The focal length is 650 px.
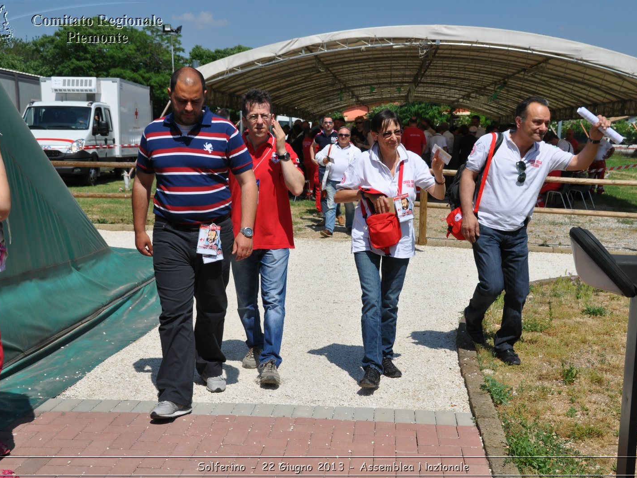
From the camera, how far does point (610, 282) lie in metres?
2.24

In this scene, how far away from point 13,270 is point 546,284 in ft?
19.1

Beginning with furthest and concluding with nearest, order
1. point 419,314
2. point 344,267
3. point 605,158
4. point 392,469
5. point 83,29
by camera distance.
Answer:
point 83,29, point 605,158, point 344,267, point 419,314, point 392,469

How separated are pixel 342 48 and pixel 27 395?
11832 millimetres

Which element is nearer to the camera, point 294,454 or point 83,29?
point 294,454

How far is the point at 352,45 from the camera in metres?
14.8

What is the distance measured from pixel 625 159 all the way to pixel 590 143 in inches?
1617

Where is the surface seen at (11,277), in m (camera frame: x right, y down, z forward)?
(-2.43, 0.31, 5.19)

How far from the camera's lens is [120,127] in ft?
72.3

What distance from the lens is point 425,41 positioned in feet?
46.3

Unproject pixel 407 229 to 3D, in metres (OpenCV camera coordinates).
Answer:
(0.62, -0.07, 4.50)

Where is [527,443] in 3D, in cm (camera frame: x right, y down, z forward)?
(114, 112, 351)

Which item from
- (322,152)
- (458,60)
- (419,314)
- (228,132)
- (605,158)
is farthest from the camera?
(458,60)

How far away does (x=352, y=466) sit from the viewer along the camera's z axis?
3.36 meters

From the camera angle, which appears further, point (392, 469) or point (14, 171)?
point (14, 171)

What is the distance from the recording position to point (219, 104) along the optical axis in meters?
18.9

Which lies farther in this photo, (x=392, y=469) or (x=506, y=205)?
(x=506, y=205)

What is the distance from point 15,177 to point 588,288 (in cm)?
609

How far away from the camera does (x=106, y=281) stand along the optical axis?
666 centimetres

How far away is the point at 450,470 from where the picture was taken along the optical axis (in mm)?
3368

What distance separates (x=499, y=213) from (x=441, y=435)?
1797 millimetres

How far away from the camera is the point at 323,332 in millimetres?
5946

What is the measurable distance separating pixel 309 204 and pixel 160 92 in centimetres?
4578
